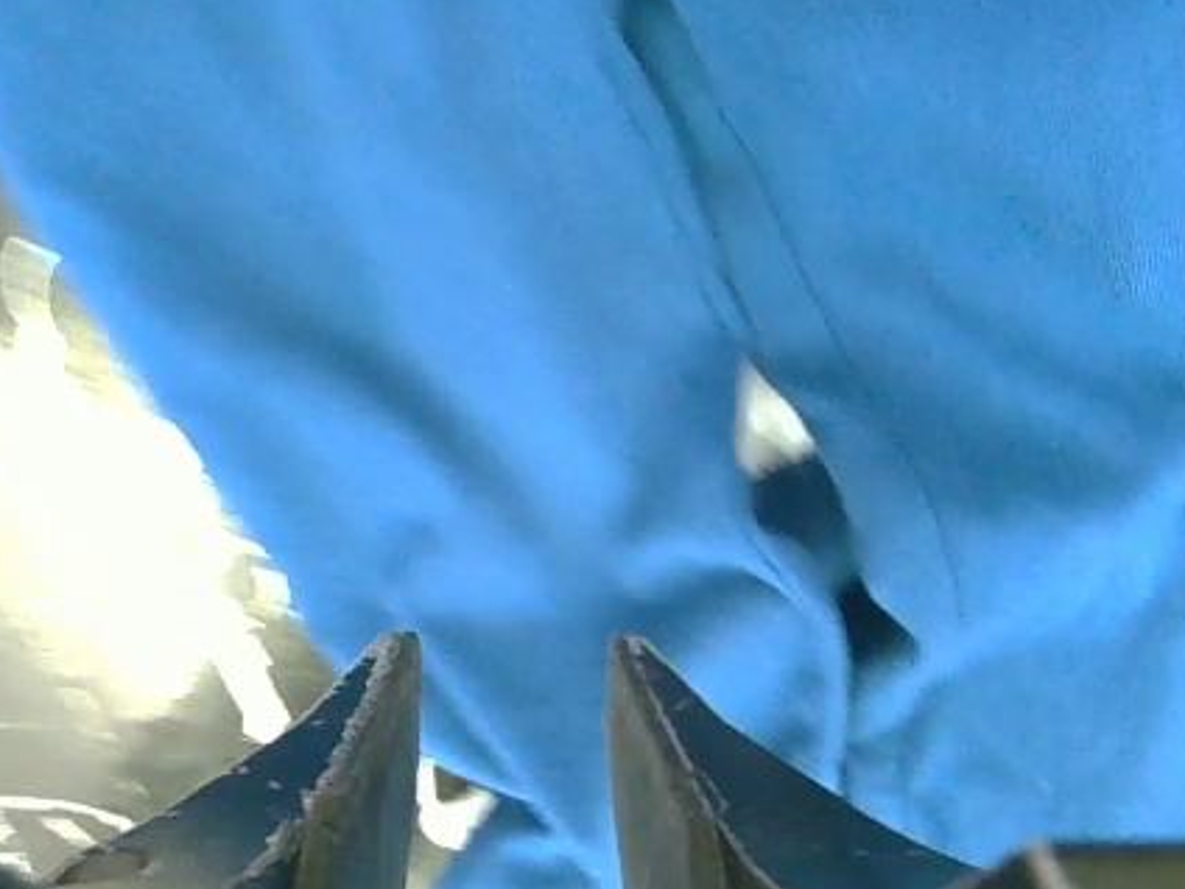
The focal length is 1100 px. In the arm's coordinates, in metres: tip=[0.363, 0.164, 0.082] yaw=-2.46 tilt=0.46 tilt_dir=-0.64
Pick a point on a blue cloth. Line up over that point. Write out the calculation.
Blue cloth: at (434, 157)
Where the gripper would land: (553, 491)
Gap right in the picture ≈ -0.019 m
Gap up in the picture ≈ 0.059 m
Picture right, in the arm's axes = (cos(yaw), sin(yaw)) = (cos(-2.46), sin(-2.46)) = (-0.777, -0.630)
Picture up, in the arm's axes = (-sin(yaw), cos(yaw)) = (0.630, -0.777)
Move = gap right × picture right + gap up × picture up = -0.019 × (-0.777, -0.630) + 0.059 × (0.630, -0.777) = (0.052, -0.034) m
New position = tip + move = (0.363, 0.164) + (0.052, -0.034) = (0.415, 0.130) m
Distance to move = √(0.052² + (-0.034)²) = 0.062 m
Lined up to begin with (within 0.02 m)? 0.062 ≥ 0.02, so no
